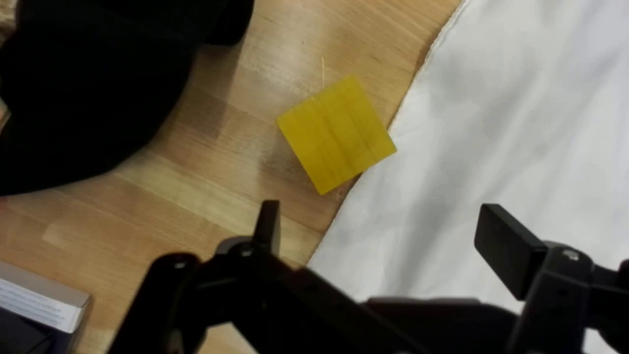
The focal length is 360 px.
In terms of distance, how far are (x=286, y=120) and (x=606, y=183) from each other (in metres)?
0.235

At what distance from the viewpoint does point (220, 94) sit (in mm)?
240

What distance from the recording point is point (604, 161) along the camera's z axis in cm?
25.5

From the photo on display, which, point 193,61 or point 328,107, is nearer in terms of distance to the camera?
point 328,107

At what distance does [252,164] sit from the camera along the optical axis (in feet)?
0.814

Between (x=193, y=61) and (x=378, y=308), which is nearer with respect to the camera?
(x=378, y=308)

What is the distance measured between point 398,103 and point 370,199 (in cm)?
6.9

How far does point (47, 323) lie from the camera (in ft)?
0.785

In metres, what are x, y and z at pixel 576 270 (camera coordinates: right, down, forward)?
(0.078, 0.028, 0.108)

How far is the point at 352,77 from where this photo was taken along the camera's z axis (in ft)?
0.633

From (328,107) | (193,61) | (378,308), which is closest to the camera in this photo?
(378,308)

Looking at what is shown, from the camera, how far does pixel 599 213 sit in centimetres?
26.1

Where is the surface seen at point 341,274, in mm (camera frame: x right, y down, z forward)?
(19, 71, 262)

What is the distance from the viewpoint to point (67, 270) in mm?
254

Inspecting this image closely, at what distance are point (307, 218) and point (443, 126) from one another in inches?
4.43

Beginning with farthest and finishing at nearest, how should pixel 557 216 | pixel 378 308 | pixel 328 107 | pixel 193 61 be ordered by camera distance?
pixel 557 216 > pixel 193 61 > pixel 328 107 > pixel 378 308

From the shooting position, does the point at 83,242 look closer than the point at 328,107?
No

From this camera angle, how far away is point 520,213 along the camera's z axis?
0.835ft

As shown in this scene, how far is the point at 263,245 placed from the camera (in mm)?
122

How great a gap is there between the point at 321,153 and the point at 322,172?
0.011 meters

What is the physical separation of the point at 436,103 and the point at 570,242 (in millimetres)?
143

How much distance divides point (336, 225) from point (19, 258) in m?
0.222

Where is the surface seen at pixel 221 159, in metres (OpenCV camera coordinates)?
(-0.064, -0.012, 0.247)
